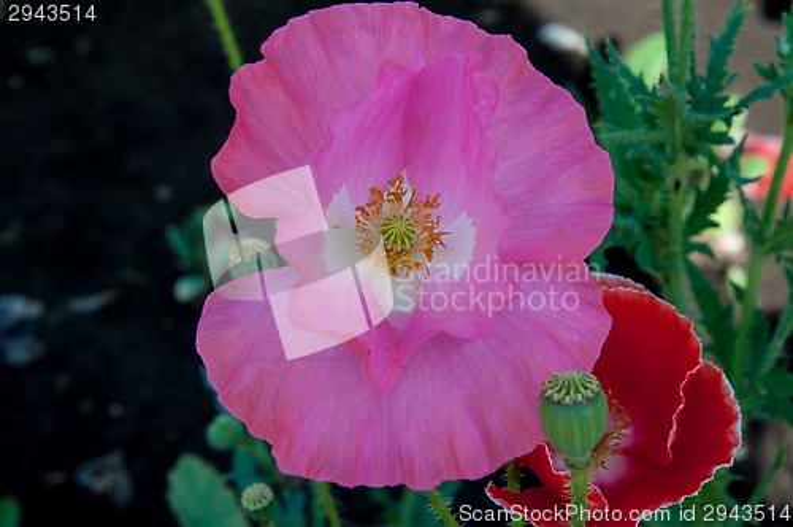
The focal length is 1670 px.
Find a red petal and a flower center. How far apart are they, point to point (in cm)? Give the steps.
Red petal: at (646, 365), depth: about 34.0 cm
Flower center: at (400, 227), depth: about 33.3 cm
Offset across the image: about 5.7 cm
Depth offset = 34.0 - 33.3 = 0.7 cm
Straight-line distance = sqrt(offset across the image^2 + depth offset^2) = sqrt(5.7^2 + 0.7^2) = 5.7 cm
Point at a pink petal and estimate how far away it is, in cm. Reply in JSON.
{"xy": [414, 407], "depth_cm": 30.9}
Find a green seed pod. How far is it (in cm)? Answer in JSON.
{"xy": [573, 415], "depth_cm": 29.5}
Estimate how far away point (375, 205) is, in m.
0.340
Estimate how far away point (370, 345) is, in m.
0.308
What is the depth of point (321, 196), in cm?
32.6
